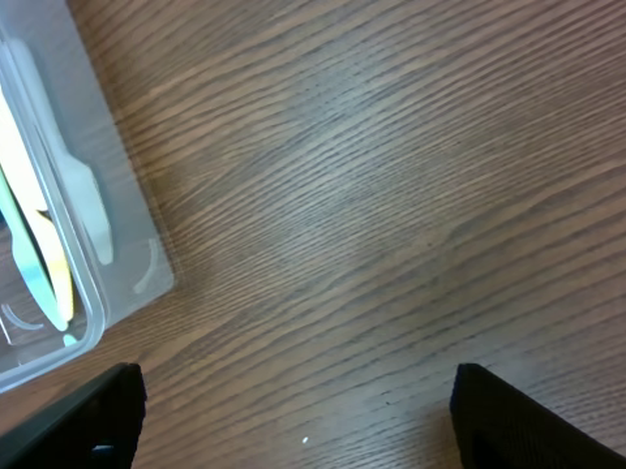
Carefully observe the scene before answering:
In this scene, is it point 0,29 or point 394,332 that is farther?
point 0,29

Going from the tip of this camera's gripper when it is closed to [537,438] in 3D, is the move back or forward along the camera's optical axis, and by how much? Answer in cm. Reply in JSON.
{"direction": "back", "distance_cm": 3.0}

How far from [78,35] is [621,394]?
41.5cm

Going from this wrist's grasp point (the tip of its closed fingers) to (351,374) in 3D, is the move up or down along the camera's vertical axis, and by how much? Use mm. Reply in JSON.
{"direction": "down", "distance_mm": 57}

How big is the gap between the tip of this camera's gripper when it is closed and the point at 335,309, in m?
0.182

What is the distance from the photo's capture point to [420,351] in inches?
10.53

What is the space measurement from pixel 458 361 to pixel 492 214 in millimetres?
92

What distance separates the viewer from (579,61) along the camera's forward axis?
0.236 meters

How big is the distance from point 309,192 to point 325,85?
2.62 inches

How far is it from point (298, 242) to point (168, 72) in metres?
0.144

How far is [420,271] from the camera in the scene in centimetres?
26.3

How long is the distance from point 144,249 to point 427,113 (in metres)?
0.207

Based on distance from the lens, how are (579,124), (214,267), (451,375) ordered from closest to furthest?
(579,124) < (451,375) < (214,267)

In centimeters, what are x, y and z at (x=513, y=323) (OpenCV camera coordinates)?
(11.8, 5.3, 25.6)

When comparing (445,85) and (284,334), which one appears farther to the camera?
(284,334)

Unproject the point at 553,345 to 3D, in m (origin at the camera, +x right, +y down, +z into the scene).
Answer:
(0.140, 0.065, 0.253)

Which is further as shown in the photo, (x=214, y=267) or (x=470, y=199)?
(x=214, y=267)

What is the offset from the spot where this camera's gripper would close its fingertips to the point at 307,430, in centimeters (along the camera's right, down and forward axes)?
(0.1, 9.9, 19.2)

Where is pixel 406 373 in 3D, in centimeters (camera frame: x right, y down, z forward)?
(5.9, 8.8, 27.0)

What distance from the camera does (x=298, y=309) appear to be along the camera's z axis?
27.9 centimetres

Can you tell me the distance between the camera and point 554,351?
25.3 cm

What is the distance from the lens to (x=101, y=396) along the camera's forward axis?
7.4cm

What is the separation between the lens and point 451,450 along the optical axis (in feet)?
0.883

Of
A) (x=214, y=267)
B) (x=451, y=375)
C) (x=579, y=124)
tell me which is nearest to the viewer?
(x=579, y=124)

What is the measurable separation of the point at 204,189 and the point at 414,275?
0.148 metres

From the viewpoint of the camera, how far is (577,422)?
0.835ft

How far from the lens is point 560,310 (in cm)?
25.0
